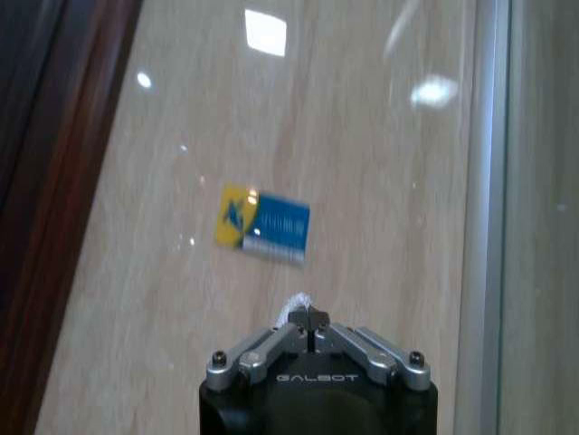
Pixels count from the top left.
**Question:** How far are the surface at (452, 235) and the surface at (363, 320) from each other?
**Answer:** 16.5 centimeters.

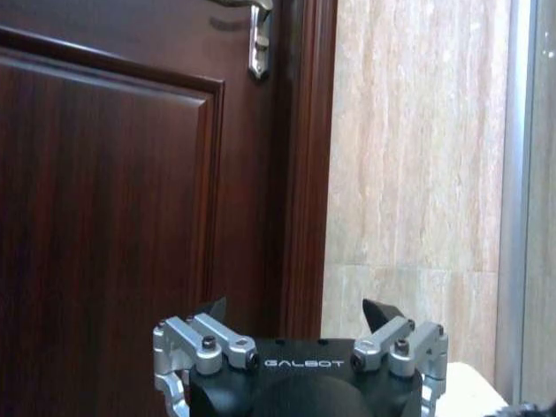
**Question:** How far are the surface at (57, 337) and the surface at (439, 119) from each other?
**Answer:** 82.7 centimeters.

